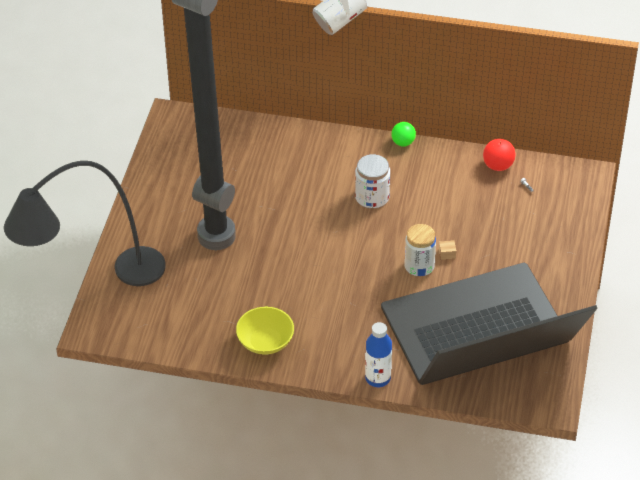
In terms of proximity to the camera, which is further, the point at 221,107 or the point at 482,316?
the point at 221,107

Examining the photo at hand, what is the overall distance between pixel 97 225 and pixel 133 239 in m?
1.02

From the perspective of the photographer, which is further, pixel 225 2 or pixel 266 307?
pixel 225 2

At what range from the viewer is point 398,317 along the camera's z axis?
3988 mm

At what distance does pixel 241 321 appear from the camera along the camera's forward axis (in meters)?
3.95

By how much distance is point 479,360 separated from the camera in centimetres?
384.1

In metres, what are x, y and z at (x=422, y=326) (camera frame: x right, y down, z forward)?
(0.219, 0.185, 3.970)

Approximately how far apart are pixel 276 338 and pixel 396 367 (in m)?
0.27

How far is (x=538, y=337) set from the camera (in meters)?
3.82

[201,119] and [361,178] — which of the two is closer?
[201,119]

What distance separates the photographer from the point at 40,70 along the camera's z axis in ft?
17.87

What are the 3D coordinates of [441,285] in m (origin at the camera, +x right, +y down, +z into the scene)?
(0.265, 0.099, 4.050)

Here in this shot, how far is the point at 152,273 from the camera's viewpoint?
160.22 inches

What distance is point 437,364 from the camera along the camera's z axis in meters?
3.75

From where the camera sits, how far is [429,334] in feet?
12.97

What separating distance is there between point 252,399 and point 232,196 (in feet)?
2.44

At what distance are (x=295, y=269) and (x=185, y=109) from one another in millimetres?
579

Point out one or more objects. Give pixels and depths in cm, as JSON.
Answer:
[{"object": "laptop", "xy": [477, 318], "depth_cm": 398.4}, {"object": "jar", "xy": [372, 181], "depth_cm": 415.6}]
